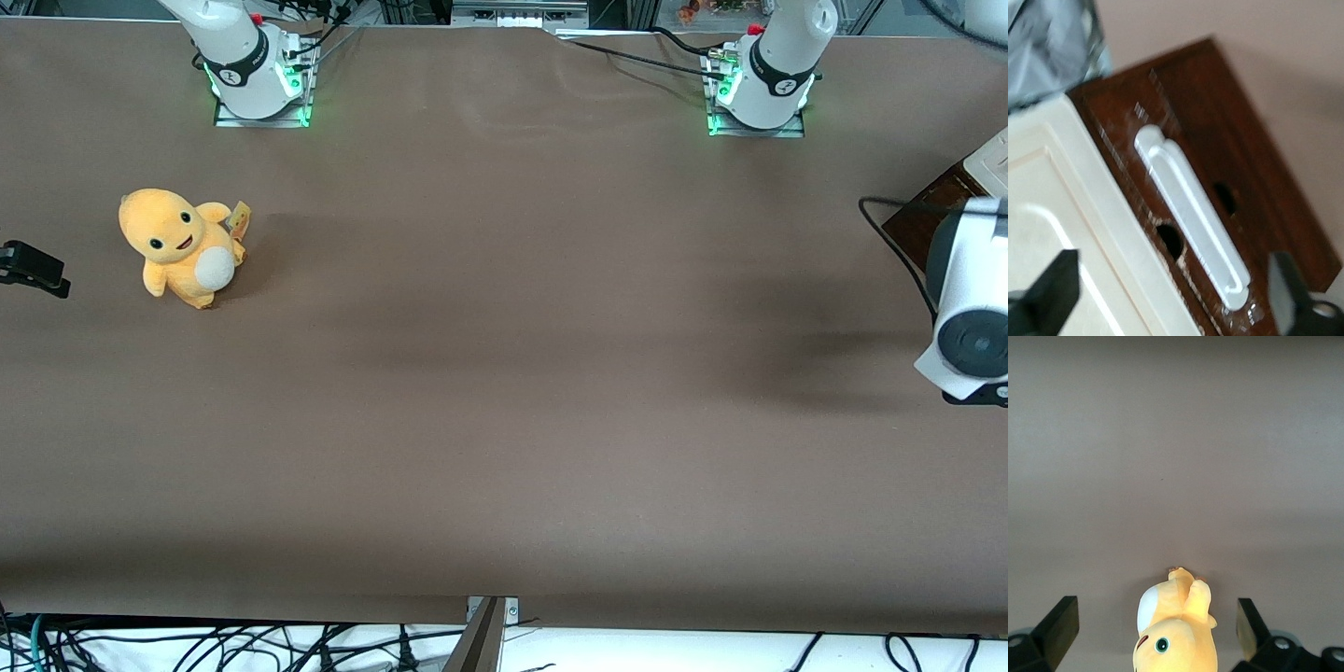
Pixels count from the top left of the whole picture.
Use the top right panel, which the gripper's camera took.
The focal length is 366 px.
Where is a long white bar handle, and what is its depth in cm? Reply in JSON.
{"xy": [1192, 218], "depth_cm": 36.5}
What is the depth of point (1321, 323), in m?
0.10
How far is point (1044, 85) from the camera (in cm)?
111.1
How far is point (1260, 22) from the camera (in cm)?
42.0
